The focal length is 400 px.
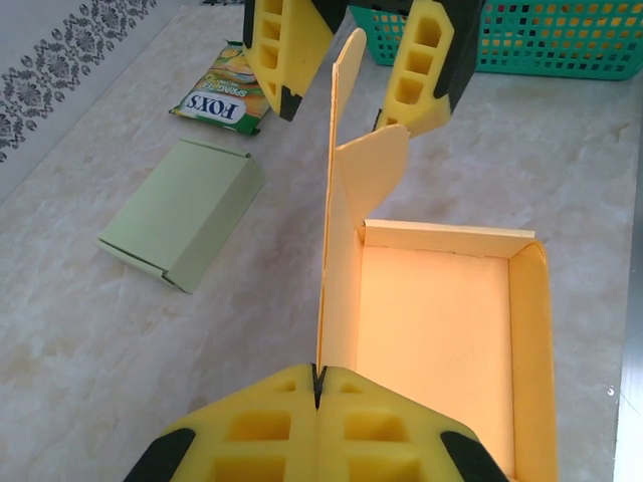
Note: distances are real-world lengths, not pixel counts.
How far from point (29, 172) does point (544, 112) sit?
655mm

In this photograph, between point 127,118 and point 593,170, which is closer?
point 593,170

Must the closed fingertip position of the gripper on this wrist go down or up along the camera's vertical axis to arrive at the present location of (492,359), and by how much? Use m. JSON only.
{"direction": "down", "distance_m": 0.040}

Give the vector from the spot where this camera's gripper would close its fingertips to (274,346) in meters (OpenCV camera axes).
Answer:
(-0.035, 0.053, 0.242)

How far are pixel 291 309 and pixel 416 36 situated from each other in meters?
0.246

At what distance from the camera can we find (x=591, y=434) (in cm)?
25.3

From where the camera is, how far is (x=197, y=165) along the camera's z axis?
416 millimetres

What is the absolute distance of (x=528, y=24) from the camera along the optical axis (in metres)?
0.373

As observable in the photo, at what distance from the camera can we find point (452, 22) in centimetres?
15.1

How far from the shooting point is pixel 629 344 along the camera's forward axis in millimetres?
275

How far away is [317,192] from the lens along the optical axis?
16.31 inches

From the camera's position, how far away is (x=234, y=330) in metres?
0.352

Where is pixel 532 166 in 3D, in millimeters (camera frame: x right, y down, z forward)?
(206, -74, 370)

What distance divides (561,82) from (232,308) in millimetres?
413

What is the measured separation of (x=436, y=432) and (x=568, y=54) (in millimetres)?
457

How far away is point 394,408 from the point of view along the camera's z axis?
0.071 meters

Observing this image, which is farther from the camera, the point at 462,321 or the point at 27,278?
the point at 27,278

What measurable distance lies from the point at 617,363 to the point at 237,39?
2.052 ft

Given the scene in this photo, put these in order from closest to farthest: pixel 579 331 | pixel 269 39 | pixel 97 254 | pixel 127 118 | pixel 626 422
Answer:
1. pixel 269 39
2. pixel 626 422
3. pixel 579 331
4. pixel 97 254
5. pixel 127 118

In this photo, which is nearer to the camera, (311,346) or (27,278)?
(311,346)

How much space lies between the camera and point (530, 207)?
348 millimetres

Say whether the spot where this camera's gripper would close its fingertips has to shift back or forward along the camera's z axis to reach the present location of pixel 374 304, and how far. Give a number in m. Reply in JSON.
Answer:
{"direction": "forward", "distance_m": 0.168}

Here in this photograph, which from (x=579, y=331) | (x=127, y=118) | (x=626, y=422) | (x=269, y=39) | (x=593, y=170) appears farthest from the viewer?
(x=127, y=118)

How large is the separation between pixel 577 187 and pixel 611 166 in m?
0.038

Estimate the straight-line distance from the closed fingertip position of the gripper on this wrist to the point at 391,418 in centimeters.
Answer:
2.7

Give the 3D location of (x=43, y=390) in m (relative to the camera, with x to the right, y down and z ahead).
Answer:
(-0.253, 0.136, 0.364)

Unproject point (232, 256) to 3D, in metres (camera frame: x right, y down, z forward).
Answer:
(-0.082, 0.012, 0.396)
